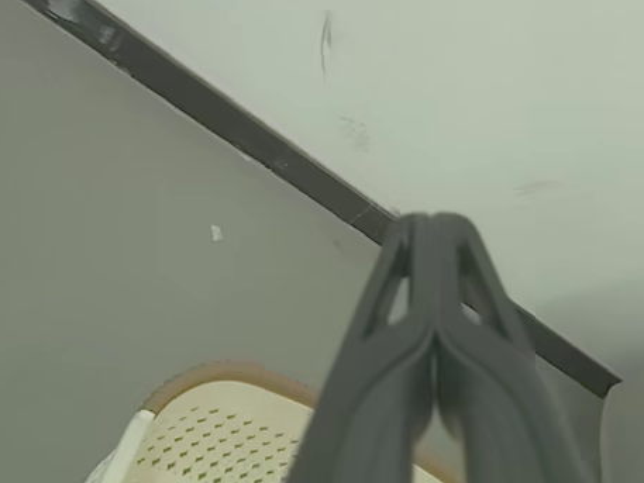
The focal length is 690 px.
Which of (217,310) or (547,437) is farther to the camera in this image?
(217,310)

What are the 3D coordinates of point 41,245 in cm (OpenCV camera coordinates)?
(-20.5, 0.0, 55.6)

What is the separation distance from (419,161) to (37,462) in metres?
0.394

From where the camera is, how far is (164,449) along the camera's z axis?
482mm

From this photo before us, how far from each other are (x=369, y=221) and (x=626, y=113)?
0.293 meters

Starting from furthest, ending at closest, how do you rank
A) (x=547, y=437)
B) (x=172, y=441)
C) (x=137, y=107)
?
(x=137, y=107), (x=172, y=441), (x=547, y=437)

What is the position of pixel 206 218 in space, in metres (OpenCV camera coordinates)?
(-0.103, -0.022, 0.656)

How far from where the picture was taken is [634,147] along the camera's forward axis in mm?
597

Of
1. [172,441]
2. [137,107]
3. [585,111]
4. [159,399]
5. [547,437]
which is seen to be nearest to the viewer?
[547,437]

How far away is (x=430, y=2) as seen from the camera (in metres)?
0.549

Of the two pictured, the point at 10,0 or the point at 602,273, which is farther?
the point at 602,273

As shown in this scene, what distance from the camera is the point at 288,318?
66.0 cm

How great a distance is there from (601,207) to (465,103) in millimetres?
182

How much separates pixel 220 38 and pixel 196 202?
151mm

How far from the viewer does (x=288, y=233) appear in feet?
2.316

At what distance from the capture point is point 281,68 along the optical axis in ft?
2.091

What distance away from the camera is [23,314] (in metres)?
0.526

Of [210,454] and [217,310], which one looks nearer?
[210,454]

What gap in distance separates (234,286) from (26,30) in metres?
0.291

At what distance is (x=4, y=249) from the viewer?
540 mm

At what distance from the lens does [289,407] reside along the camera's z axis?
0.439m

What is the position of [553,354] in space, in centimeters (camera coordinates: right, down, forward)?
(28.3, 14.0, 83.8)

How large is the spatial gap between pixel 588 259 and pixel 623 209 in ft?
0.269
